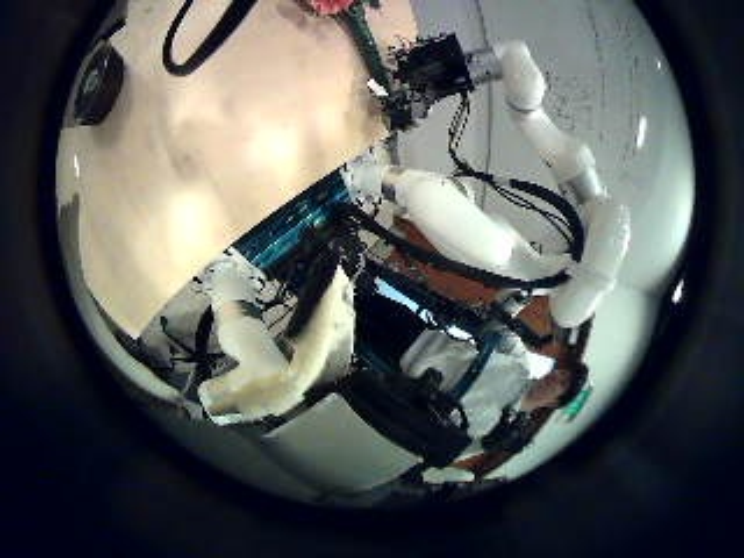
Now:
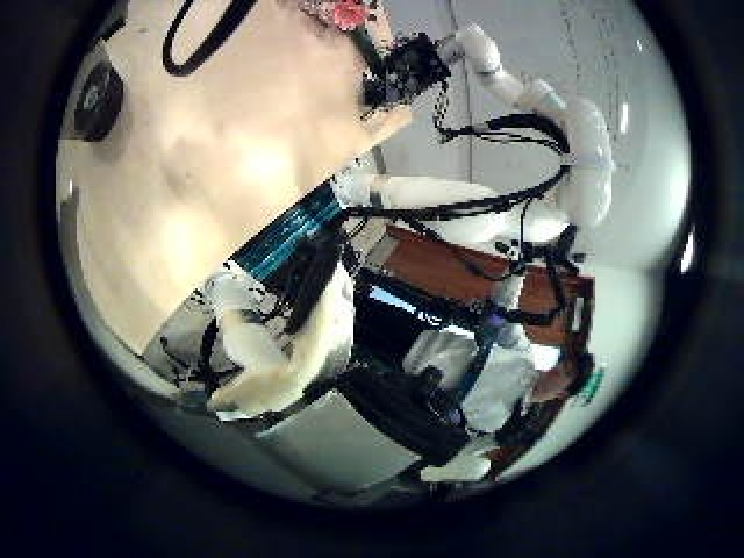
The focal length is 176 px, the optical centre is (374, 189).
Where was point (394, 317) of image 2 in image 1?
[395, 315]
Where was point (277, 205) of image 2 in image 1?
[283, 194]
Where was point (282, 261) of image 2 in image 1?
[285, 250]
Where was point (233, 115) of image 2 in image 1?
[239, 97]
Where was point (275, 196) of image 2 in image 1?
[280, 185]
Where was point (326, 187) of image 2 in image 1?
[336, 176]
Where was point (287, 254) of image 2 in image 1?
[291, 243]
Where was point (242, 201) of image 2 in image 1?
[246, 188]
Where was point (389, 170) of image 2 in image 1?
[404, 162]
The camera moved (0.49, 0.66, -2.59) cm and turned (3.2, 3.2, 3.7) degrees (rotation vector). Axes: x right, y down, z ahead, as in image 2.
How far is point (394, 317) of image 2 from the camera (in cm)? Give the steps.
Same point in image 1: (395, 315)
Lens distortion: too large to triangulate
Depth by eye ≈ 65.7 cm
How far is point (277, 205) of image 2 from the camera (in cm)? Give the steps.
Same point in image 1: (283, 194)
Lens distortion: too large to triangulate
Depth by eye ≈ 35.4 cm
